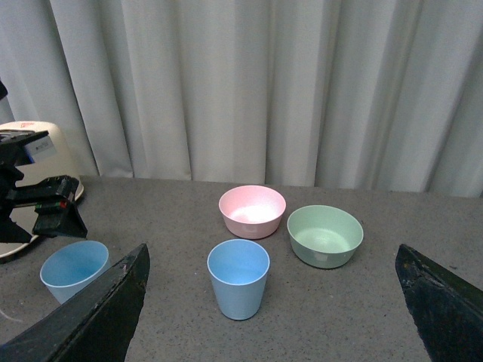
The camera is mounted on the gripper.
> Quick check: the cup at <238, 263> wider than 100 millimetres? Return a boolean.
False
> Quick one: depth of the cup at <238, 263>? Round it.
I'd estimate 41 centimetres.
